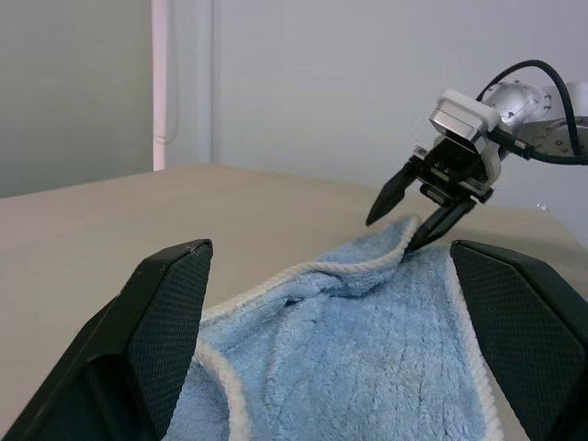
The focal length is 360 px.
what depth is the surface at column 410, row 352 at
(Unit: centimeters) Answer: 21.6cm.
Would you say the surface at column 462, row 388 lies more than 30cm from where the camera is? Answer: No.
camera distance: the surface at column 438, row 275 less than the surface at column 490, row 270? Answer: No.
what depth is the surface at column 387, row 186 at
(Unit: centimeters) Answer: 36.0cm.
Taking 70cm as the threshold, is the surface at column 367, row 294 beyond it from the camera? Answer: No.
